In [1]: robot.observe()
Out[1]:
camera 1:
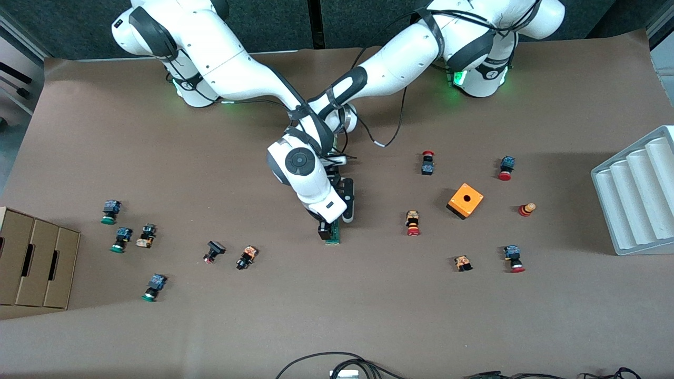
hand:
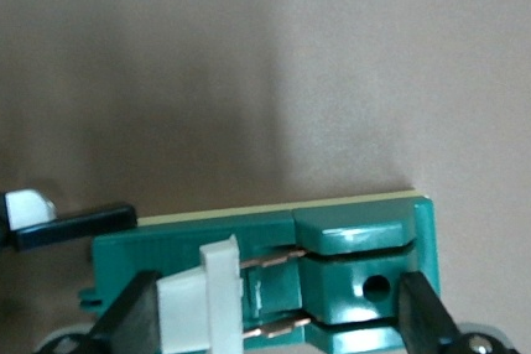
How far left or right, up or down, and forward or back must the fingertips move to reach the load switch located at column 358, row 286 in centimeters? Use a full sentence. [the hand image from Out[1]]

The move is 2.5 cm right, 0.9 cm up and 1.3 cm back.

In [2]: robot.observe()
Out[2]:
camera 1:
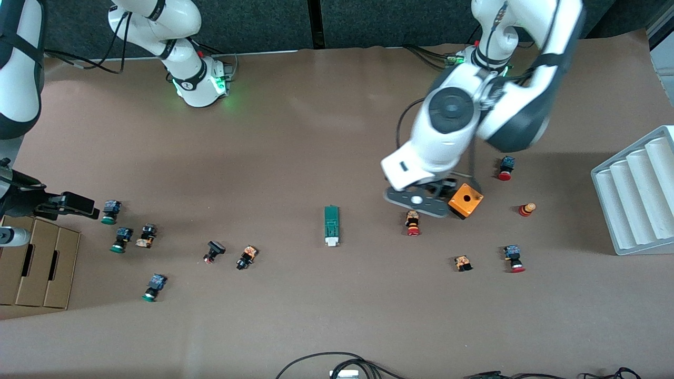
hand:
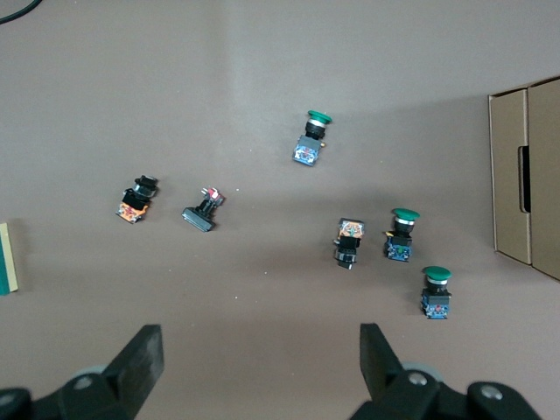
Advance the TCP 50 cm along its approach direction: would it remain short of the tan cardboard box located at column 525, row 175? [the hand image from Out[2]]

no

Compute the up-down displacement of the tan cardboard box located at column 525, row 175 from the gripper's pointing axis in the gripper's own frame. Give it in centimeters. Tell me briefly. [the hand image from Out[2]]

Just 7.4 cm up.

